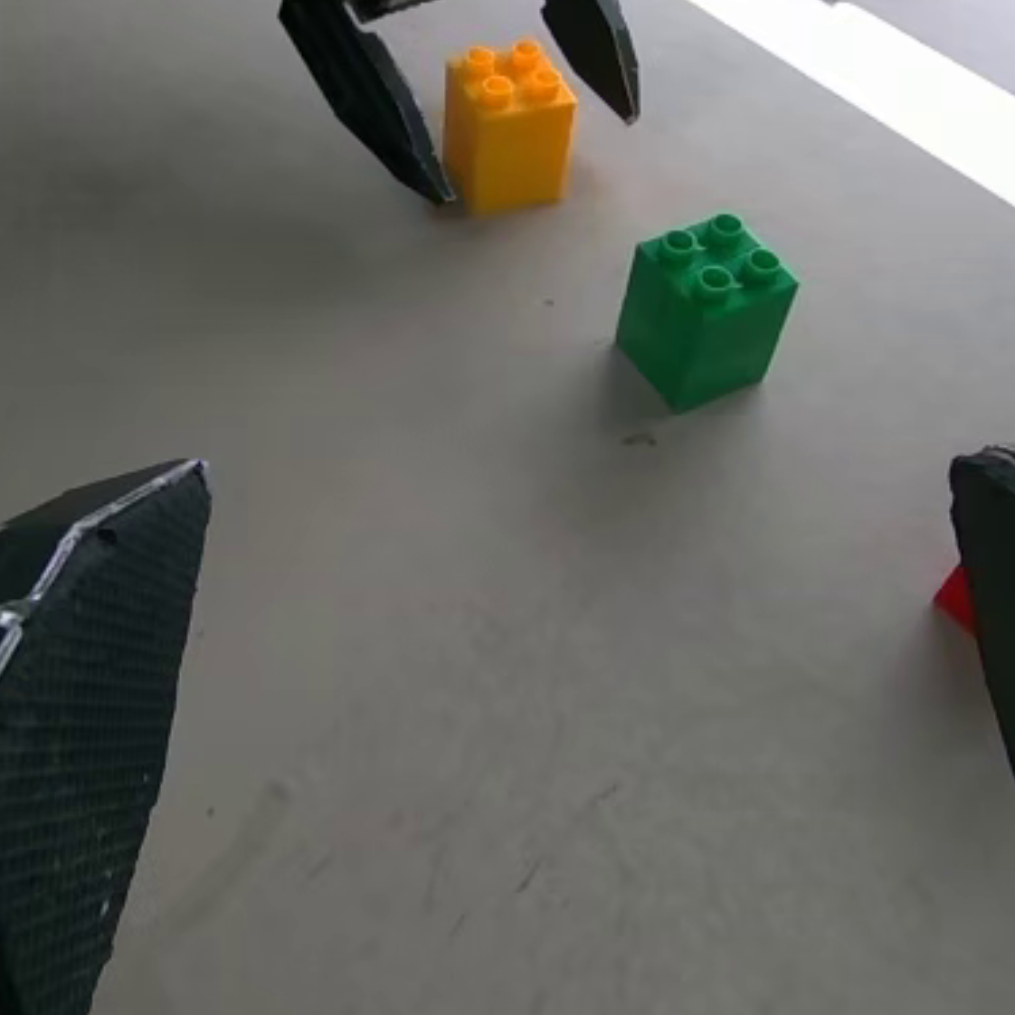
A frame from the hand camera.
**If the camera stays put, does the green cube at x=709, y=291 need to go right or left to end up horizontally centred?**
left

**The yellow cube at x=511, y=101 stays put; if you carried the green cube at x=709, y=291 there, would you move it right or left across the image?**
left

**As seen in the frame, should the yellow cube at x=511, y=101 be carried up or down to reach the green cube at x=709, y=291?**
down

